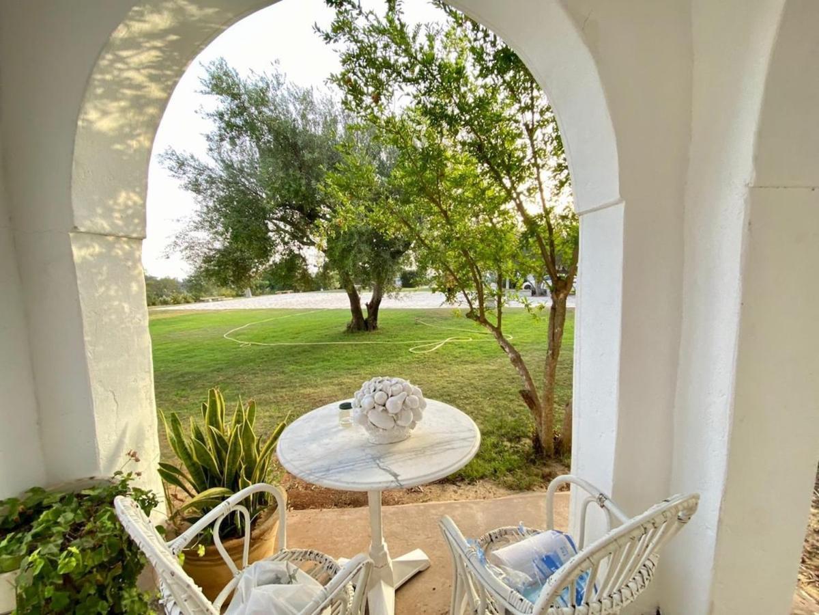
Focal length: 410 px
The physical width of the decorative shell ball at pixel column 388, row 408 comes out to 0.7 ft.
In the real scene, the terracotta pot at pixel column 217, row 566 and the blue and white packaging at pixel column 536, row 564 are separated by 3.3 ft, point to point.
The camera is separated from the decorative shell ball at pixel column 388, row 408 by 4.1 ft.
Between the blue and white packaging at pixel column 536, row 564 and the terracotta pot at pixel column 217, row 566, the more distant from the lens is the terracotta pot.
